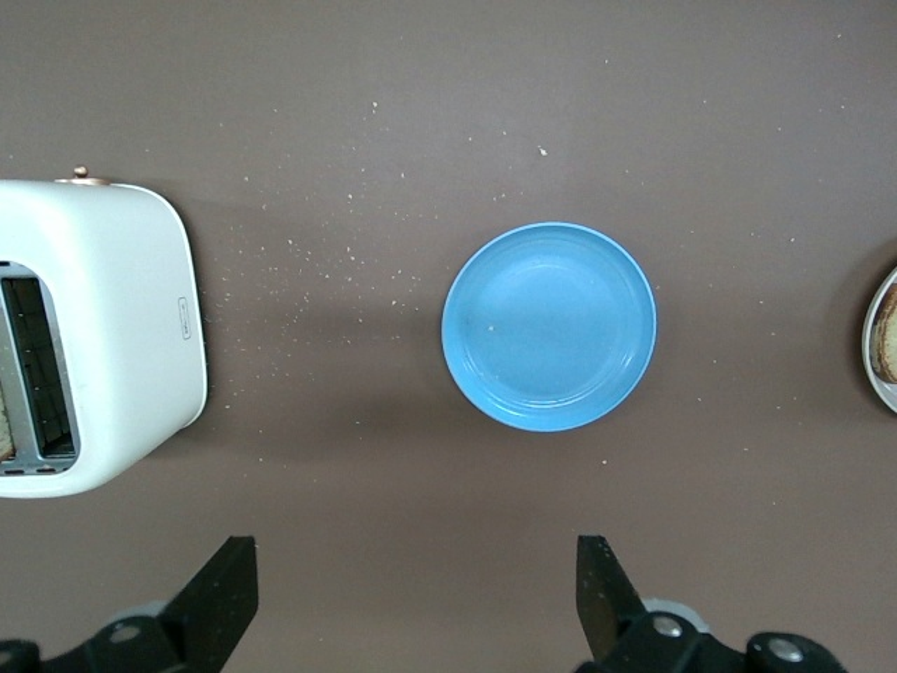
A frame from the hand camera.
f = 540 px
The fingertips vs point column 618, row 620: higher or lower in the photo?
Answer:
In the photo, the fingertips appear higher than point column 618, row 620.
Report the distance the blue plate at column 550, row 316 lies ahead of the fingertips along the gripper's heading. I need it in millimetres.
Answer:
About 358 mm along the axis.
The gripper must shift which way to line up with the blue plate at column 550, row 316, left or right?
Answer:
It's right for the blue plate at column 550, row 316.
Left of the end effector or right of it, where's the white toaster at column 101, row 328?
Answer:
Left, judging by the image.
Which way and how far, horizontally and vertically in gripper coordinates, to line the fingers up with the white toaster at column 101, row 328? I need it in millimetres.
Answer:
Move the gripper 230 mm left and 53 mm up.
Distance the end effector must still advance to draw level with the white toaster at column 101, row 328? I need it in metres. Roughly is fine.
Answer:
Something like 0.21 m.
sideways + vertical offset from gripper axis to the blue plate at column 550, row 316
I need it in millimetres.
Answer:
The alignment correction needed for the blue plate at column 550, row 316 in the tool frame is 102 mm right and 56 mm up.
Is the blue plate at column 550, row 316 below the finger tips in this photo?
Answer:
No.
